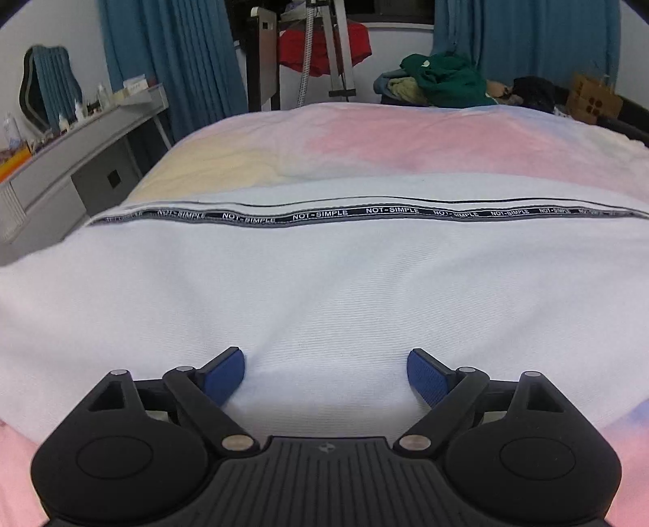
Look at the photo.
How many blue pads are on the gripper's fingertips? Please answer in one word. Two
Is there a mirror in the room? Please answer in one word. Yes
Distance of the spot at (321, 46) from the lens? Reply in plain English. It's about 1016 mm away.
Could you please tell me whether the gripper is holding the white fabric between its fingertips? No, the gripper is open and there is a gap between its fingertips.
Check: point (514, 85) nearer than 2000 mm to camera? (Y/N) Y
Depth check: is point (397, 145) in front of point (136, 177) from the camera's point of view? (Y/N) Y
